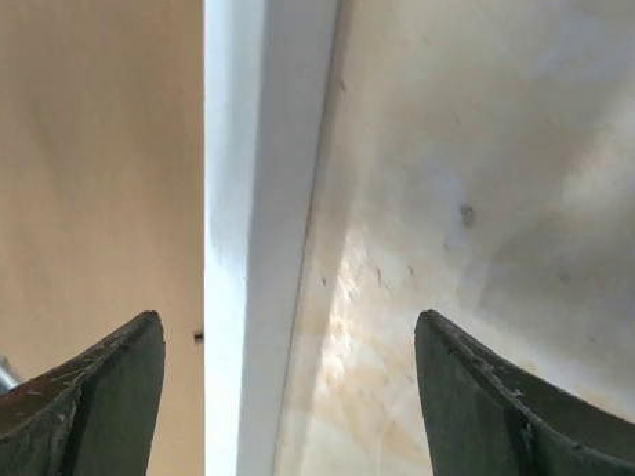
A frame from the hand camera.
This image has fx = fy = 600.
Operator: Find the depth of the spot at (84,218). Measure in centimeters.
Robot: About 28.1 centimeters.
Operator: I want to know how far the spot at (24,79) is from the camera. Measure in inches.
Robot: Depth: 10.0 inches.
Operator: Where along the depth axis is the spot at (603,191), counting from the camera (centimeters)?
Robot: The depth is 12.0 centimeters.
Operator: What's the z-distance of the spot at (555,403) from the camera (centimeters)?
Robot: Roughly 8.8 centimeters.
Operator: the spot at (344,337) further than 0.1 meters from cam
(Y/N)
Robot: Y
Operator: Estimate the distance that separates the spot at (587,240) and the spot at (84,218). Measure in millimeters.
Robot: About 228 millimeters.
